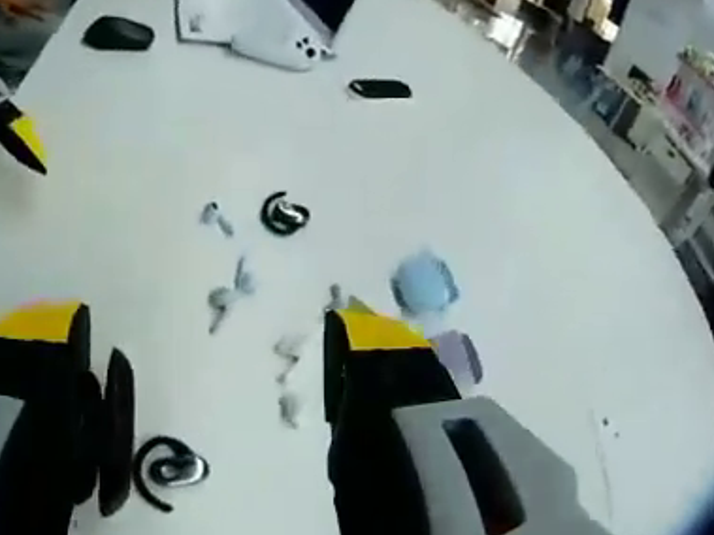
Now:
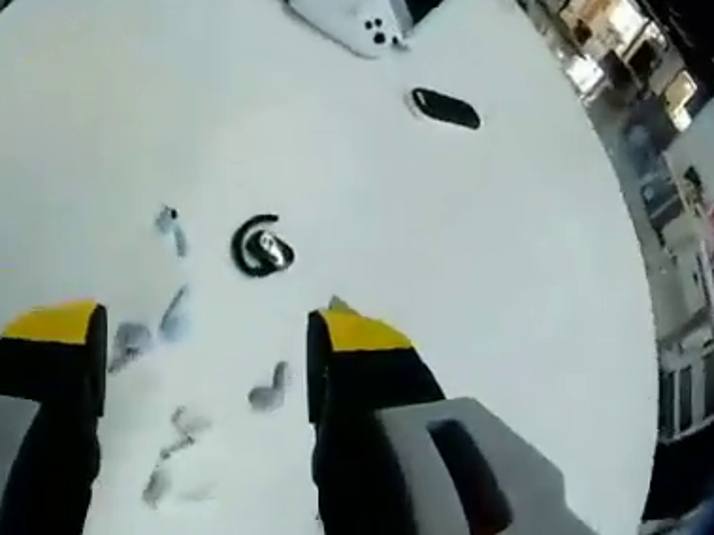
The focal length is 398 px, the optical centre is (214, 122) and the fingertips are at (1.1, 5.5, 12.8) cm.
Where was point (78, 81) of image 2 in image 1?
[98, 141]
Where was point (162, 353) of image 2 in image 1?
[245, 303]
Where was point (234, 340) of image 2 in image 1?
[291, 282]
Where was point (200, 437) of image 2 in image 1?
[302, 354]
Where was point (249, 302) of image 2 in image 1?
[290, 254]
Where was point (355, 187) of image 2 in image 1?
[333, 160]
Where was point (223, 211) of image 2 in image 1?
[247, 196]
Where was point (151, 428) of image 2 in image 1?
[260, 361]
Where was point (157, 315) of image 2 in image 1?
[230, 279]
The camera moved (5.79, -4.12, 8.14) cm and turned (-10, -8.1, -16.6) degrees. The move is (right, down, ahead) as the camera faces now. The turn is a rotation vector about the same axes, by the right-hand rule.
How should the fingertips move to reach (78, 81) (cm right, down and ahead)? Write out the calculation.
Match in image 1: (98, 141)
Lens distortion: small
Without the rotation = (98, 141) rotated by (10, 8.1, 16.6) degrees = (165, 47)
Disparity in x = 165 - 78 = 87 px
Pixels from centre = 165 - 214 = -49 px
Depth = (focal length · move right - pixels from centre · move ahead) / disparity = (398 · 5.79 - (-49) · 8.14) / 87 = (2304.42 - (-398.86)) / 87 = 2703.28 / 87 = 31.1 cm
Right of the camera ≈ -11.1 cm
Down from the camera ≈ -3.3 cm
Offset = (right, down, depth) - fingertips = (-11.1, -3.3, 31.1) - (1.1, 5.5, 12.8) = (-12.2, -8.8, 18.3) cm
Is that point where the fingertips would close? no
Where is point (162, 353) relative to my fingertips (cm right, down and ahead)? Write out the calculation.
Match in image 1: (245, 303)
Lens distortion: too large to triangulate
Depth by eye ≈ 19.8 cm
Right of the camera ≈ -3.0 cm
Down from the camera ≈ 13.1 cm
Offset = (right, down, depth) - fingertips = (-3.0, 13.1, 19.8) - (1.1, 5.5, 12.8) = (-4.1, 7.6, 7.0) cm
Is that point where the fingertips would close? no
